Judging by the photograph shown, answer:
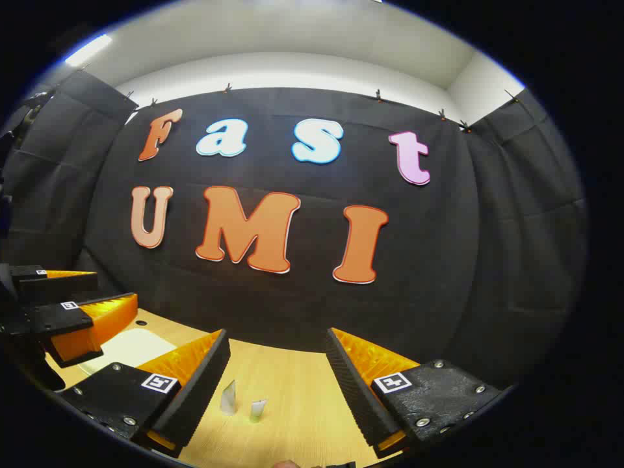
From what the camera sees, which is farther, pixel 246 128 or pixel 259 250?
pixel 246 128

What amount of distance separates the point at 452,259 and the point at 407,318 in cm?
31.9

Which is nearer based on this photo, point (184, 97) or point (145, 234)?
point (145, 234)

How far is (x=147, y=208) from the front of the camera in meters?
0.688

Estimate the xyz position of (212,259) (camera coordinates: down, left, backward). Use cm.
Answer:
(10.2, 35.6, -68.4)

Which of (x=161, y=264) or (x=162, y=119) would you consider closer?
(x=161, y=264)

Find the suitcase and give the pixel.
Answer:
(130, 348)

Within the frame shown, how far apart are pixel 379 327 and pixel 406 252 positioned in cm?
33.4

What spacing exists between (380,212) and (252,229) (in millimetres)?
447

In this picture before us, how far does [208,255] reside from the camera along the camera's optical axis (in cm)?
68.4

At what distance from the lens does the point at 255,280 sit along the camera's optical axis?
0.687 m

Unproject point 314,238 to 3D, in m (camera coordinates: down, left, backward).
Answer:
(0.018, -0.010, -0.691)

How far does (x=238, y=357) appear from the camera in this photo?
1.883 ft

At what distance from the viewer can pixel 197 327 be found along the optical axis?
0.695 meters

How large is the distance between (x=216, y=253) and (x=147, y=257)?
0.352 metres

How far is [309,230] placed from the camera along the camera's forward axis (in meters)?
0.691

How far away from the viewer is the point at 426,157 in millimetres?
749

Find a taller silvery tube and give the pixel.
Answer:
(229,397)

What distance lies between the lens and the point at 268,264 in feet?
2.248
